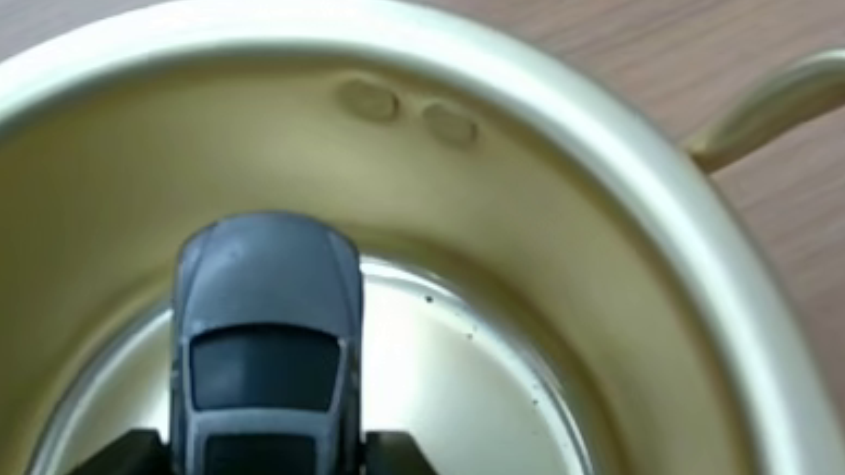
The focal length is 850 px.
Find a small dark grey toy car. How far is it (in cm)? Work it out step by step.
Position in the image: (264, 456)
Endpoints: (175, 467), (358, 471)
Span in the image = sqrt((358 - 175)**2 + (471 - 467)**2) = 183 px
Real span ~ 2.2 cm
Depth = focal length * real span / span in the image = 850 * 2.2 / 183 = 10.2 cm
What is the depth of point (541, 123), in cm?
11.6
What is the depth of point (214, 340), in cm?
10.6
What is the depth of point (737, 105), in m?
0.19
